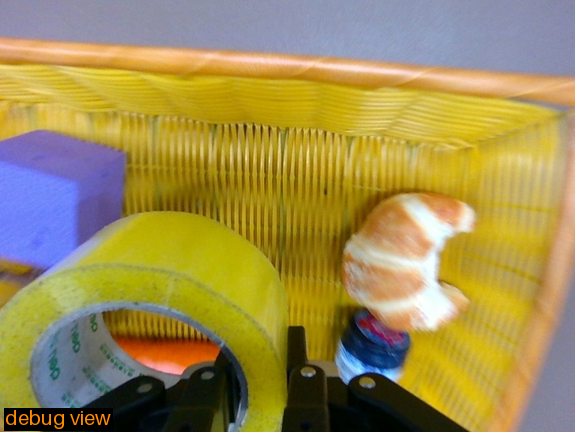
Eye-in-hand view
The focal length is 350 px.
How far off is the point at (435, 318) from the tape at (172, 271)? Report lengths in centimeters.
around 18.8 centimetres

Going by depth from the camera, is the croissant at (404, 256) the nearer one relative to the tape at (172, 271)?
nope

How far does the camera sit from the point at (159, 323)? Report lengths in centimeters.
around 28.7 centimetres

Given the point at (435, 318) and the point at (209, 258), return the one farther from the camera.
the point at (435, 318)

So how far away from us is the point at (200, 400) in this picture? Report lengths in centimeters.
around 10.0 centimetres

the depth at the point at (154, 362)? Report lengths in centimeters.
around 27.3 centimetres

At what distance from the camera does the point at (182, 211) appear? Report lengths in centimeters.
around 25.3 centimetres

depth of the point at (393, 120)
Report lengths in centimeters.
around 19.8 centimetres

